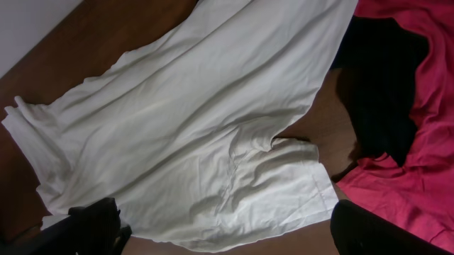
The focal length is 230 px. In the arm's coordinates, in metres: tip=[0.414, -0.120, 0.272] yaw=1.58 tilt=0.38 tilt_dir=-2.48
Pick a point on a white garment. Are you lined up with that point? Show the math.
White garment: at (152, 138)
Going straight down, the gripper lands at: (268, 127)
Error right in the picture ≈ -0.205 m
Error up in the picture ≈ -0.028 m
Picture right, in the arm's axes = (cos(yaw), sin(yaw)) = (cos(1.58), sin(1.58)) = (-0.009, 1.000)
Picture up, in the arm's axes = (-sin(yaw), cos(yaw)) = (-1.000, -0.009)
Move = error right * picture right + error up * picture up = -0.205 * (-0.009, 1.000) + (-0.028) * (-1.000, -0.009) = (0.030, -0.205) m
Target = tip + move = (0.414, -0.120) + (0.030, -0.205) = (0.444, -0.325) m
Length of the move = sqrt(0.030^2 + (-0.205)^2) = 0.207 m
Lined up (within 0.02 m)? 0.207 >= 0.02, so no
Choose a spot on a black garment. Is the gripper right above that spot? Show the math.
Black garment: at (384, 52)
Going straight down, the gripper lands at: (268, 127)
Error right in the picture ≈ 0.145 m
Error up in the picture ≈ 0.107 m
Picture right, in the arm's axes = (cos(yaw), sin(yaw)) = (cos(1.58), sin(1.58)) = (-0.009, 1.000)
Picture up, in the arm's axes = (-sin(yaw), cos(yaw)) = (-1.000, -0.009)
Move = error right * picture right + error up * picture up = 0.145 * (-0.009, 1.000) + 0.107 * (-1.000, -0.009) = (-0.108, 0.144) m
Target = tip + move = (0.414, -0.120) + (-0.108, 0.144) = (0.306, 0.024) m
Length of the move = sqrt((-0.108)^2 + 0.144^2) = 0.180 m
Lined up (within 0.02 m)? 0.180 >= 0.02, so no
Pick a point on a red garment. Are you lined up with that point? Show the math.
Red garment: at (406, 193)
Going straight down, the gripper lands at: (268, 127)
Error right in the picture ≈ 0.188 m
Error up in the picture ≈ -0.080 m
Picture right, in the arm's axes = (cos(yaw), sin(yaw)) = (cos(1.58), sin(1.58)) = (-0.009, 1.000)
Picture up, in the arm's axes = (-sin(yaw), cos(yaw)) = (-1.000, -0.009)
Move = error right * picture right + error up * picture up = 0.188 * (-0.009, 1.000) + (-0.080) * (-1.000, -0.009) = (0.078, 0.189) m
Target = tip + move = (0.414, -0.120) + (0.078, 0.189) = (0.492, 0.069) m
Length of the move = sqrt(0.078^2 + 0.189^2) = 0.204 m
Lined up (within 0.02 m)? 0.204 >= 0.02, so no
